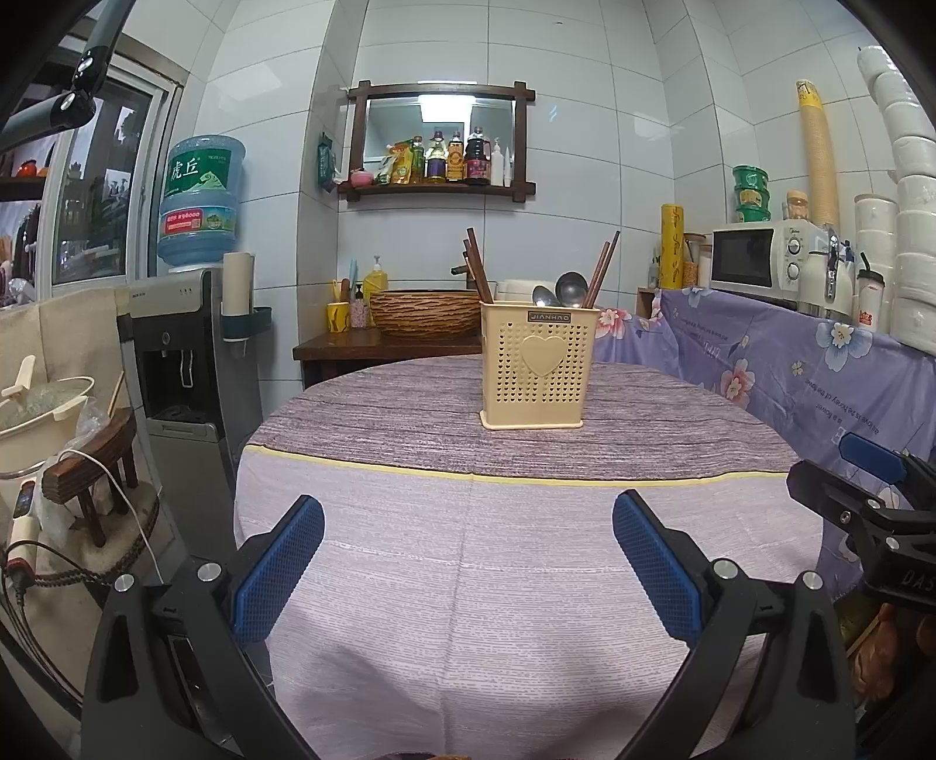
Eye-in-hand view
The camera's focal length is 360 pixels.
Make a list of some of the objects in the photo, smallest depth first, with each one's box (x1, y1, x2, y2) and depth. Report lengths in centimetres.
1. brown wooden chopstick: [467, 227, 493, 303]; 41.3 cm
2. beige plastic utensil holder: [480, 302, 600, 430]; 42.3 cm
3. metal spoon: [555, 272, 589, 308]; 45.8 cm
4. metal spoon: [532, 285, 562, 307]; 46.8 cm
5. blue water jug: [157, 135, 245, 267]; 66.2 cm
6. black water dispenser: [130, 267, 270, 561]; 74.8 cm
7. brown wicker basket: [370, 290, 480, 338]; 99.5 cm
8. wood framed mirror: [338, 80, 536, 203]; 114.9 cm
9. yellow cup: [326, 302, 350, 333]; 121.1 cm

